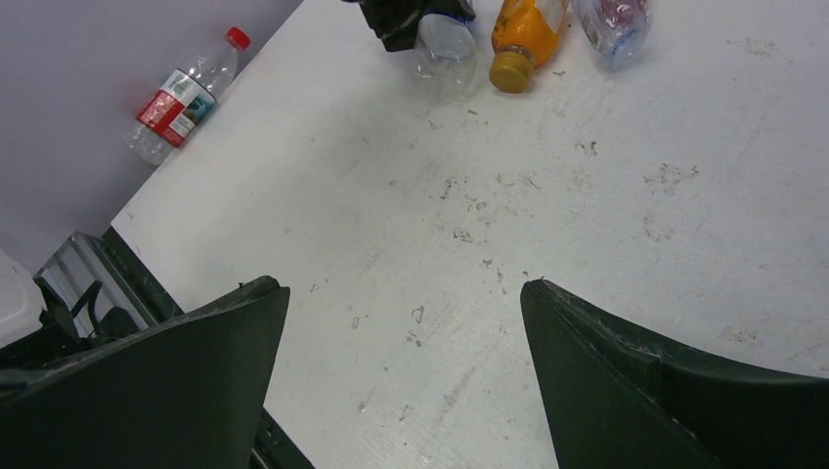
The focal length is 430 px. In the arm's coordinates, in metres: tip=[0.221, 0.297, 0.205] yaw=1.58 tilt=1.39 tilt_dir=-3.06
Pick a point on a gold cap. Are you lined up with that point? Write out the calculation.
Gold cap: at (510, 70)
Spot straight below the gripper: (508, 379)
Error right in the picture ≈ 0.039 m
Error up in the picture ≈ 0.271 m
Picture right, in the arm's axes = (cos(yaw), sin(yaw)) = (cos(1.58), sin(1.58)) = (-0.009, 1.000)
Picture up, in the arm's axes = (-sin(yaw), cos(yaw)) = (-1.000, -0.009)
Move = error right · picture right + error up · picture up = 0.039 · (-0.009, 1.000) + 0.271 · (-1.000, -0.009) = (-0.271, 0.037) m
Goal = tip + move = (0.221, 0.297) + (-0.271, 0.037) = (-0.050, 0.334) m
Distance to move = √((-0.271)² + 0.037²) = 0.274 m
Lined up (within 0.02 m)? 0.274 ≥ 0.02, so no
